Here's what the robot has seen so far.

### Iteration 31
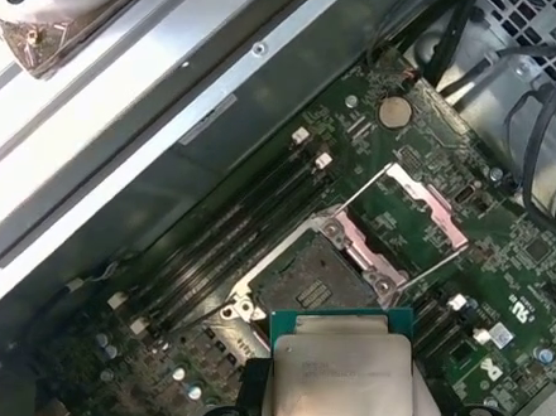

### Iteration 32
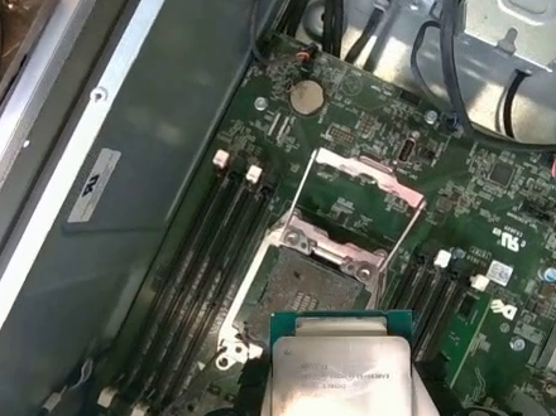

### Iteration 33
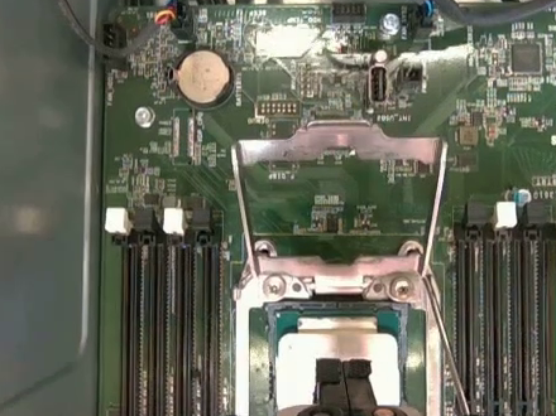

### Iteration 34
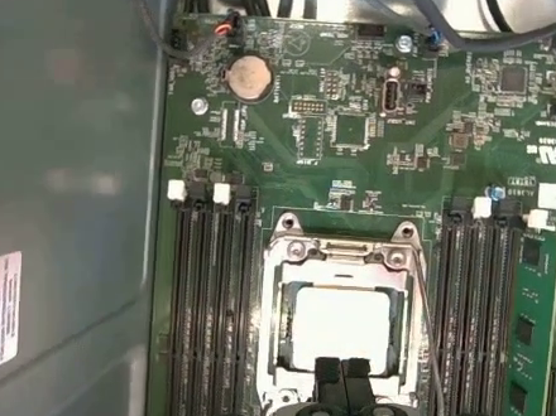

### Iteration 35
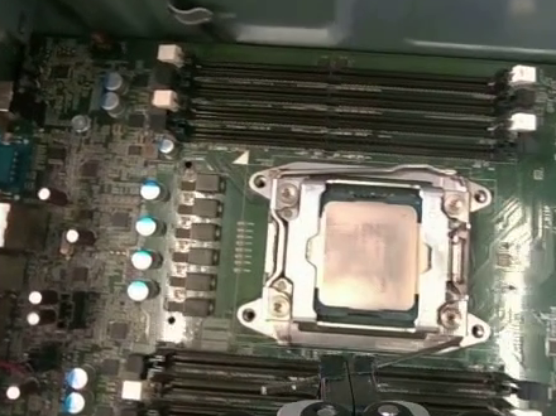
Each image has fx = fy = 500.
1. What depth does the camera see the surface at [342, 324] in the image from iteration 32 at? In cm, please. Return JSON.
{"value_cm": 16.2}
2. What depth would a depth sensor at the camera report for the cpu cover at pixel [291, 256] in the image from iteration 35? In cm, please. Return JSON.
{"value_cm": 20.6}
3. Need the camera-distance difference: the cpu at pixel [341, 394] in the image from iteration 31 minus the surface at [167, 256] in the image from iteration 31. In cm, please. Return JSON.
{"value_cm": -16.4}
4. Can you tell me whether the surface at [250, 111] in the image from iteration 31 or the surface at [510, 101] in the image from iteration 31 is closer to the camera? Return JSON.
{"value": "surface at [250, 111] in the image from iteration 31"}
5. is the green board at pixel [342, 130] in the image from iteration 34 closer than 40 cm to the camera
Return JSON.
{"value": true}
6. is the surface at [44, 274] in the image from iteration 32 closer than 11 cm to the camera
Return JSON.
{"value": false}
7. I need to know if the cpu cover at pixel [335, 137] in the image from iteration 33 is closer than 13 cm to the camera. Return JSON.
{"value": false}
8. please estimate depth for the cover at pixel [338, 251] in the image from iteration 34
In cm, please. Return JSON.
{"value_cm": 23.1}
